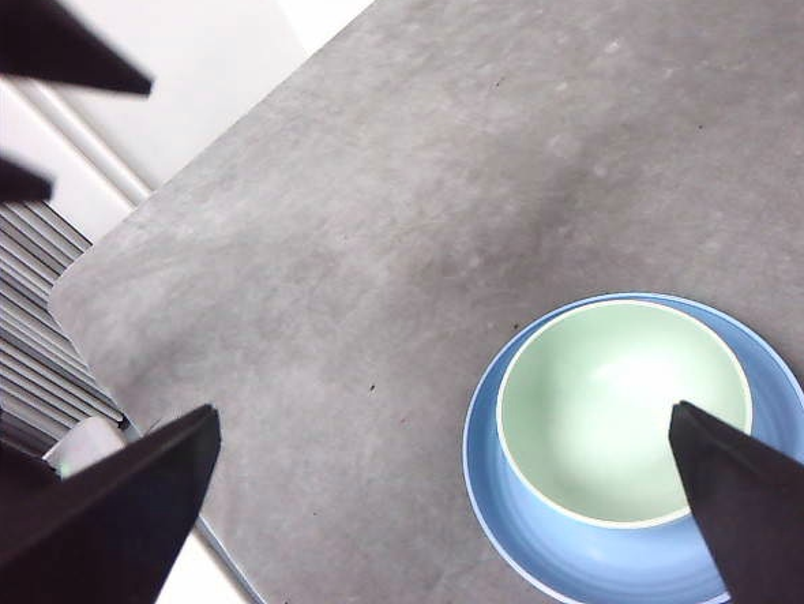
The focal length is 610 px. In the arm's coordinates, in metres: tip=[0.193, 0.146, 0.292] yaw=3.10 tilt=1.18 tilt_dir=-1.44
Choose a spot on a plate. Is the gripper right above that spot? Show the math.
Plate: pixel (577, 562)
Going straight down, the gripper lands: below the image
Error right in the image ≈ -0.025 m
Error up in the image ≈ 0.062 m
Image right, in the arm's axes = (cos(yaw), sin(yaw)) = (cos(3.10), sin(3.10)) = (-0.999, 0.042)
Image up, in the arm's axes = (-sin(yaw), cos(yaw)) = (-0.042, -0.999)
Move = error right × image right + error up × image up = -0.025 × (-0.999, 0.042) + 0.062 × (-0.042, -0.999) = (0.022, -0.063) m
New position = tip + move = (0.193, 0.146) + (0.022, -0.063) = (0.215, 0.083) m
Length of the move = √(0.022² + (-0.063)²) = 0.067 m
Lined up (within 0.02 m)? 0.067 ≥ 0.02, so no
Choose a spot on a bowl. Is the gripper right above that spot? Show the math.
Bowl: pixel (592, 386)
Going straight down, the gripper lands: below the image
Error right in the image ≈ 0.003 m
Error up in the image ≈ 0.169 m
Image right, in the arm's axes = (cos(yaw), sin(yaw)) = (cos(3.10), sin(3.10)) = (-0.999, 0.042)
Image up, in the arm's axes = (-sin(yaw), cos(yaw)) = (-0.042, -0.999)
Move = error right × image right + error up × image up = 0.003 × (-0.999, 0.042) + 0.169 × (-0.042, -0.999) = (-0.010, -0.169) m
New position = tip + move = (0.193, 0.146) + (-0.010, -0.169) = (0.183, -0.023) m
Length of the move = √((-0.010)² + (-0.169)²) = 0.169 m
Lined up (within 0.02 m)? 0.169 ≥ 0.02, so no
